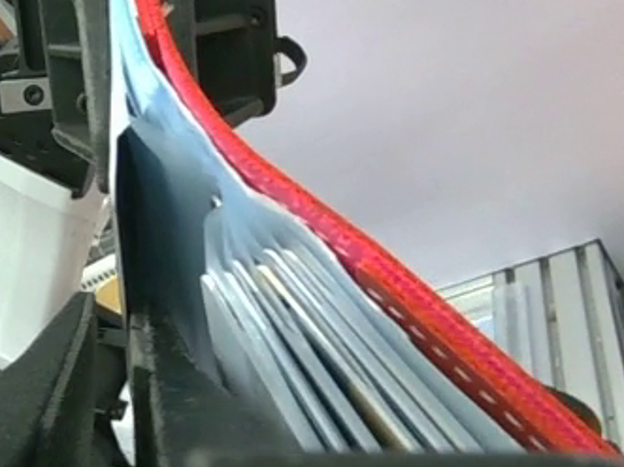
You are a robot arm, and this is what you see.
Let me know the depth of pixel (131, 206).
126 millimetres.
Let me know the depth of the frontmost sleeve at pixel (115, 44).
122 millimetres.
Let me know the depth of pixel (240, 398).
102 millimetres.
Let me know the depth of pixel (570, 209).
713 millimetres.
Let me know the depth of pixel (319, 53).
656 millimetres.
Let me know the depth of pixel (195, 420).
87 millimetres.
